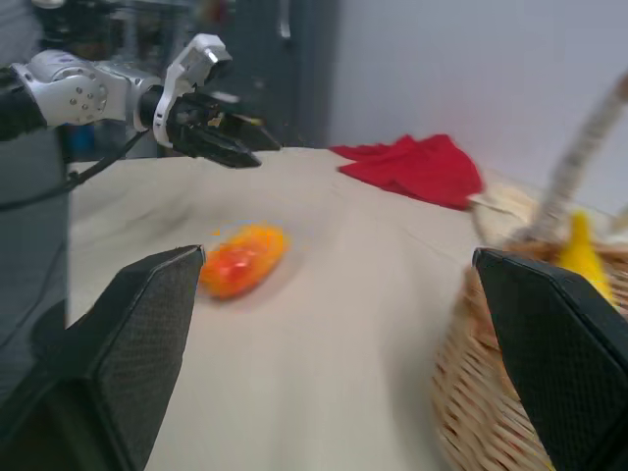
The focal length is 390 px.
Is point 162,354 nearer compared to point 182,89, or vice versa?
point 162,354

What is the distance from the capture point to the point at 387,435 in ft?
0.807

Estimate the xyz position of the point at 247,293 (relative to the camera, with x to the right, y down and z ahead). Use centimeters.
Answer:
(-6.0, 5.9, 37.8)

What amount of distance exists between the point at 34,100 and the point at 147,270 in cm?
34.3

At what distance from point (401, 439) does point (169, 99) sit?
1.105ft

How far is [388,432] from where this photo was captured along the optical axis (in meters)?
0.248

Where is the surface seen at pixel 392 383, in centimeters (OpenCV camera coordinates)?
(6.0, 11.1, 28.6)

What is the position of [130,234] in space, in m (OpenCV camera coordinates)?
(-0.205, 0.001, 0.441)

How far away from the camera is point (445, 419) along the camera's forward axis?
237 millimetres

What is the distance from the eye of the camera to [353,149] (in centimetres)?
83.3

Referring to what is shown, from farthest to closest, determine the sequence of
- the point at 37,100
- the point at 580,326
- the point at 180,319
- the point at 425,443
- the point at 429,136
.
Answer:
the point at 429,136 → the point at 37,100 → the point at 425,443 → the point at 180,319 → the point at 580,326

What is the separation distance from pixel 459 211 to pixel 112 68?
20.03 inches

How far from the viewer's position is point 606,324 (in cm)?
6.1

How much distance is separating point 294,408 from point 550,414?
0.718 ft

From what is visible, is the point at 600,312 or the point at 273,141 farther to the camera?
the point at 273,141

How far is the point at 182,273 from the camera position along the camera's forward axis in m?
0.087

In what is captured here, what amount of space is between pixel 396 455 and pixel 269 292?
0.625 feet

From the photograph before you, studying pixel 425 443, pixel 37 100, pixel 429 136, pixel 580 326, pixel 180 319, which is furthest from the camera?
pixel 429 136

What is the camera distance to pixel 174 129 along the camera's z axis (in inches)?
14.32

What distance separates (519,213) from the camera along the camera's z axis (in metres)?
0.574

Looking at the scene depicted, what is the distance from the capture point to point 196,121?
0.364 metres

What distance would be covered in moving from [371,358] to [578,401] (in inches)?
10.07
